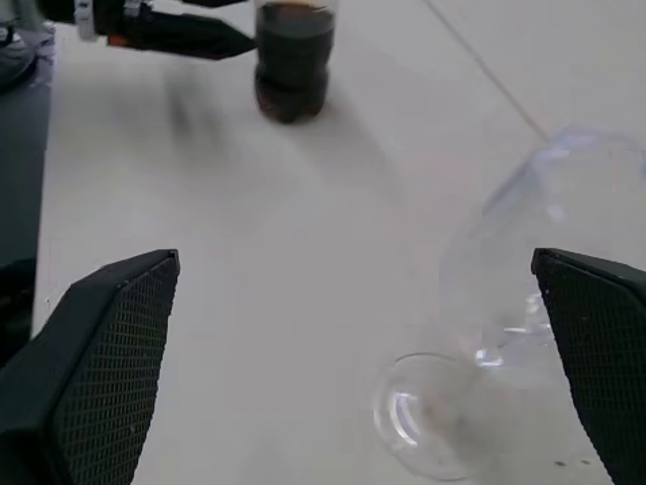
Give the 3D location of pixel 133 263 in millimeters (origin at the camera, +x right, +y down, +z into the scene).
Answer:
(-33, 4, 91)

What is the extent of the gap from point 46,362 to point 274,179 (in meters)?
0.320

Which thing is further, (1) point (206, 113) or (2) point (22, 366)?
(1) point (206, 113)

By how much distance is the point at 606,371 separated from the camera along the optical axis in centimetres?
8.3

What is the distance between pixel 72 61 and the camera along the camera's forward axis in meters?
0.438

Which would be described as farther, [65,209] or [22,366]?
[65,209]

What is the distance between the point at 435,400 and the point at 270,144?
0.713 ft

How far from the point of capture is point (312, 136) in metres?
0.409

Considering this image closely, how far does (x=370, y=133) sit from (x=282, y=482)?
0.870 ft

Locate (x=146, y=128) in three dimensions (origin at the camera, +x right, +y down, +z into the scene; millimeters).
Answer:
(-135, -87, 396)

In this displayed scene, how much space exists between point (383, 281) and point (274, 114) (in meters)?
0.167

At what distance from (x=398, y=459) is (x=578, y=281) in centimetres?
20.2

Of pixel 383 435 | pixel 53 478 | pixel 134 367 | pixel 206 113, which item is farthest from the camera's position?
pixel 206 113

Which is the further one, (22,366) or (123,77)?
(123,77)

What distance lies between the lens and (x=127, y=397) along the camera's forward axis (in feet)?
0.245

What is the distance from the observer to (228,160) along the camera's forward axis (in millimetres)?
383

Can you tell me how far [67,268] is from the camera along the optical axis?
315mm

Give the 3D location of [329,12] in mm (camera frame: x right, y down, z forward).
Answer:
(5, -164, 369)

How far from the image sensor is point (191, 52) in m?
0.351

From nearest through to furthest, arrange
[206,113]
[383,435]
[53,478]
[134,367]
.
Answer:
[53,478], [134,367], [383,435], [206,113]

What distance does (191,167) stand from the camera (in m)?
0.376

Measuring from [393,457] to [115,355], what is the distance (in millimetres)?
224

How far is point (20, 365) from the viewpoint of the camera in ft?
0.202
